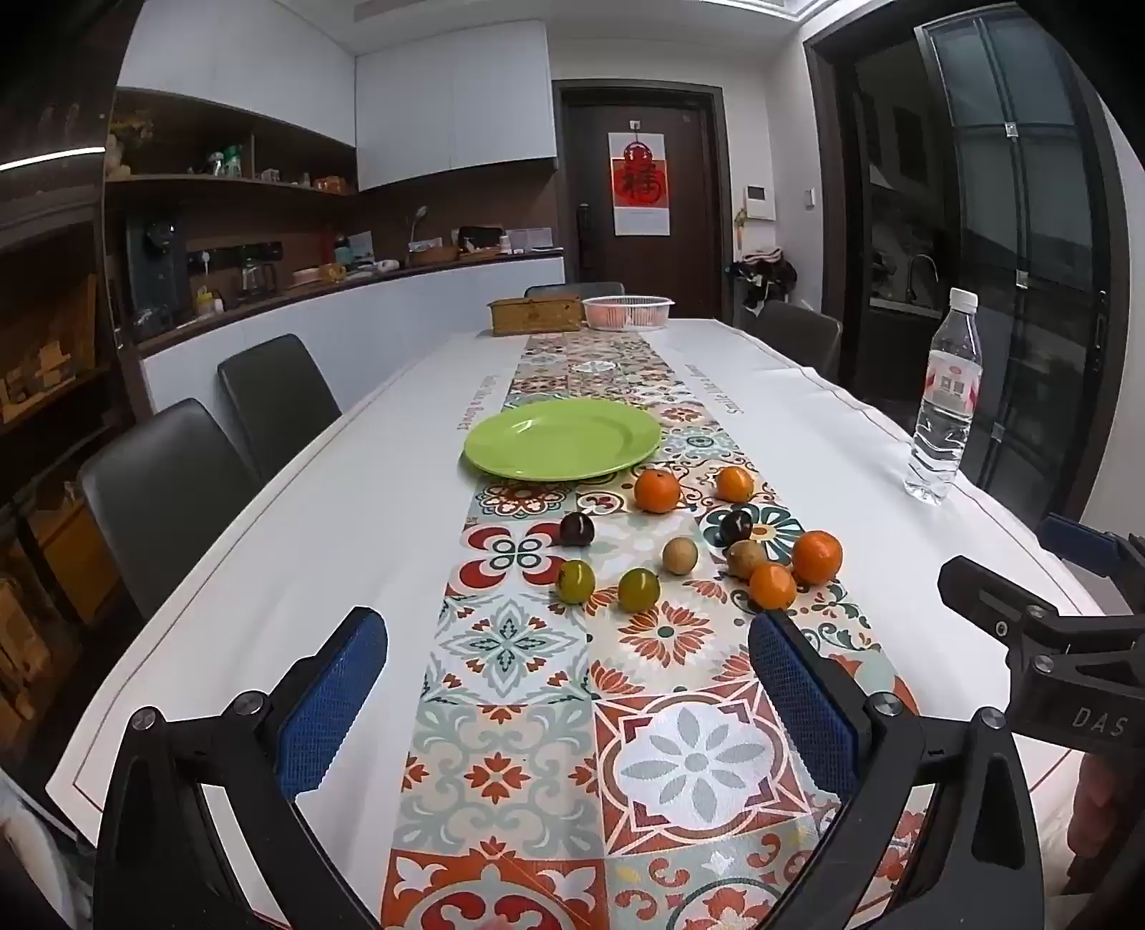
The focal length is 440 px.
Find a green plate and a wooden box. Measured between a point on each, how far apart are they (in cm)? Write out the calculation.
Green plate: pixel (562, 438), depth ≈ 51.5 cm
Wooden box: pixel (535, 313), depth ≈ 116.3 cm
Gap across the image ≈ 43.4 cm
Depth gap = 116.3 - 51.5 = 64.8 cm
Distance = sqrt(gap across the image^2 + depth gap^2) = sqrt(43.4^2 + 64.8^2) = 78.0 cm
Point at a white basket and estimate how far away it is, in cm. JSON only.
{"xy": [628, 312], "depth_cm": 114.0}
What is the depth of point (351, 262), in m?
2.058
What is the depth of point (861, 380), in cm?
184.3
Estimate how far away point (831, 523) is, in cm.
34.1
